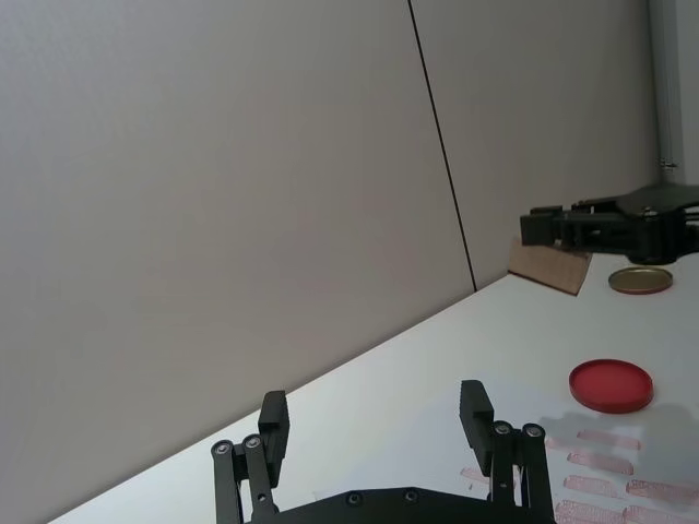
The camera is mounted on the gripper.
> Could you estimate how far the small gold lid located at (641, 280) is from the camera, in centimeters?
~54.5 cm
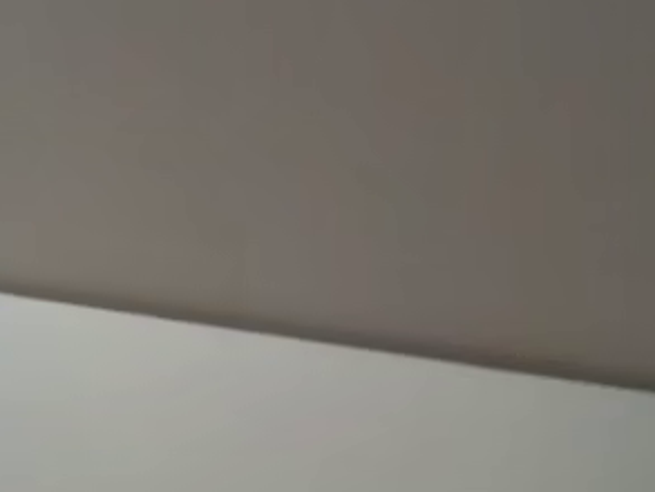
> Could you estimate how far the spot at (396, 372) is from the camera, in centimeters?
~43.1 cm
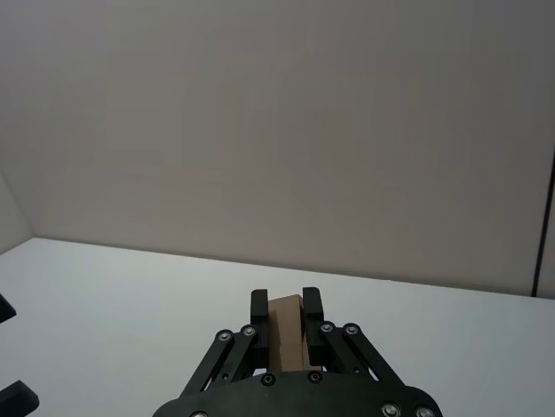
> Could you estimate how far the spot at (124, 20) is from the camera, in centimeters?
~47.3 cm
